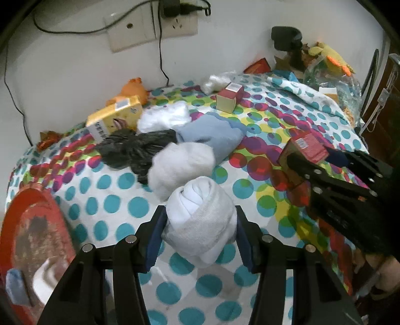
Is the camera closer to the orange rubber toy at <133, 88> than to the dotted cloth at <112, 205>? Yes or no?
no
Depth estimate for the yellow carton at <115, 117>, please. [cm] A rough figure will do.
18 cm
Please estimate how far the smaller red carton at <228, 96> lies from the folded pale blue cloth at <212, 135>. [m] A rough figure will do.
0.10 m
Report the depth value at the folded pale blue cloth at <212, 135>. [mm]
160 mm
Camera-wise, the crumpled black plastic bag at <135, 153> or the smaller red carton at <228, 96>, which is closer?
the crumpled black plastic bag
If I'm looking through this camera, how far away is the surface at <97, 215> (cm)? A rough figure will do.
15 cm
